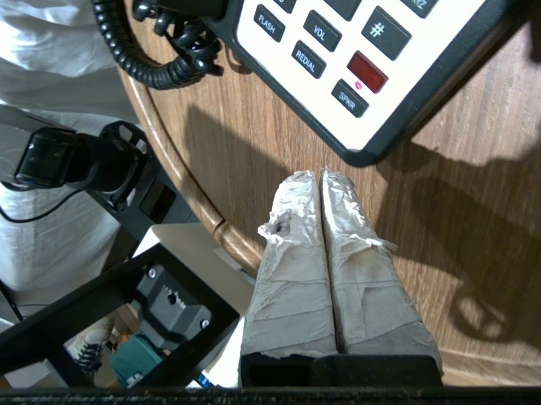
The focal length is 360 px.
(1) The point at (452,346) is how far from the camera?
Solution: roughly 18.2 centimeters
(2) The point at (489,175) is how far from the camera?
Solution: roughly 14.1 centimeters
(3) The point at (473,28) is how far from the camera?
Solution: roughly 9.3 centimeters
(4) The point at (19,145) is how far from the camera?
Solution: roughly 44.5 centimeters
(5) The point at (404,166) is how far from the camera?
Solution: roughly 16.3 centimeters
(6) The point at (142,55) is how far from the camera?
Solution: roughly 23.6 centimeters
